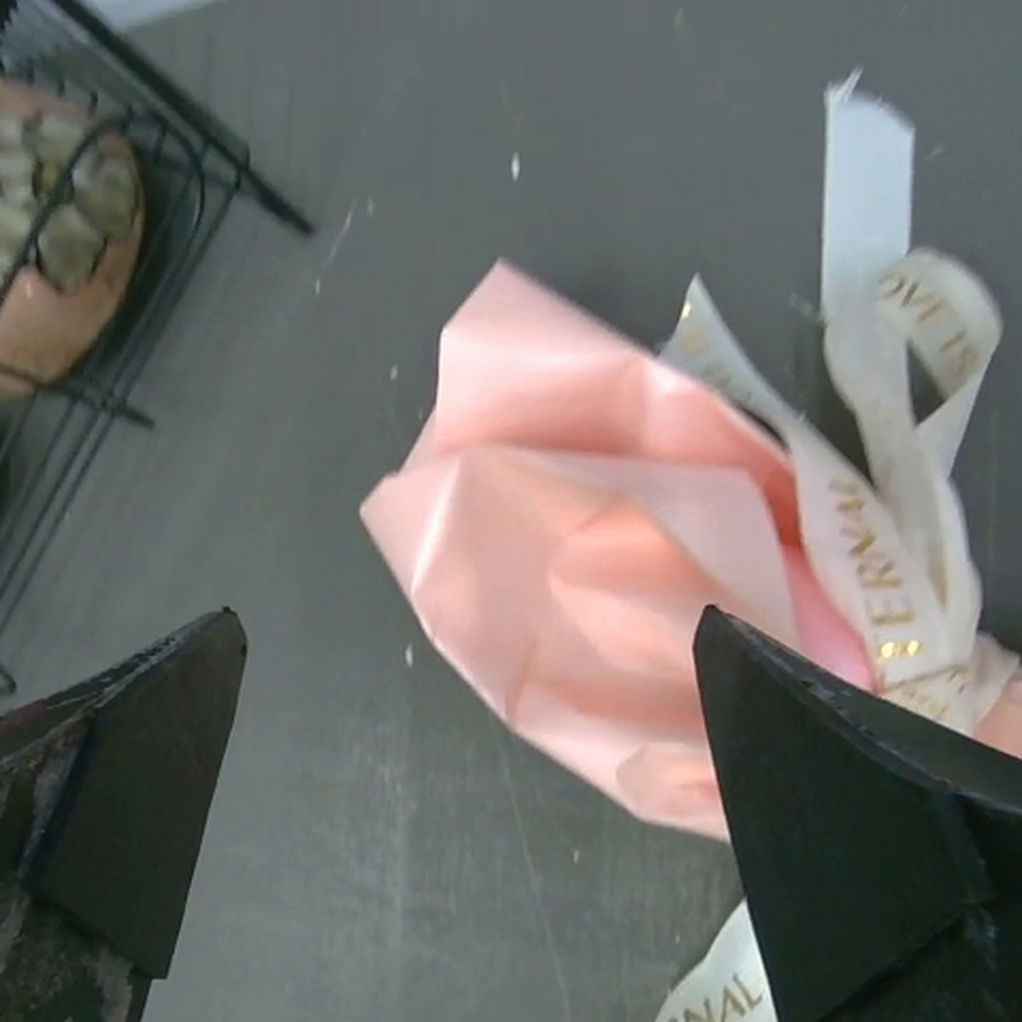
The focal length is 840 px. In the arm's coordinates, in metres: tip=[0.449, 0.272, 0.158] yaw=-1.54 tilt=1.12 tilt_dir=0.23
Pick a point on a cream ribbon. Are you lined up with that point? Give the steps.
Cream ribbon: pixel (884, 541)
Spot straight below the gripper: (596, 655)
Gap right in the picture ≈ 0.074 m
Gap up in the picture ≈ 0.024 m
Picture right, in the arm's axes = (cos(yaw), sin(yaw)) = (cos(-1.54), sin(-1.54)) = (0.031, -1.000)
Picture up, in the arm's axes = (-sin(yaw), cos(yaw)) = (1.000, 0.031)
Move = gap right × picture right + gap up × picture up = 0.074 × (0.031, -1.000) + 0.024 × (1.000, 0.031) = (0.026, -0.073) m
New position = tip + move = (0.449, 0.272) + (0.026, -0.073) = (0.475, 0.199) m
Distance to move = √(0.026² + (-0.073)²) = 0.077 m
Lined up (within 0.02 m)? 0.077 ≥ 0.02, so no
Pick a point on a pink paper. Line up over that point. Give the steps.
Pink paper: pixel (582, 499)
Spot straight below the gripper: (596, 655)
Gap right in the picture ≈ 0.002 m
Gap up in the picture ≈ 0.040 m
Picture right, in the arm's axes = (cos(yaw), sin(yaw)) = (cos(-1.54), sin(-1.54)) = (0.031, -1.000)
Picture up, in the arm's axes = (-sin(yaw), cos(yaw)) = (1.000, 0.031)
Move = gap right × picture right + gap up × picture up = 0.002 × (0.031, -1.000) + 0.040 × (1.000, 0.031) = (0.040, -0.001) m
New position = tip + move = (0.449, 0.272) + (0.040, -0.001) = (0.489, 0.271) m
Distance to move = √(0.040² + (-0.001)²) = 0.040 m
Lined up to begin with (within 0.02 m)? 0.040 ≥ 0.02, so no
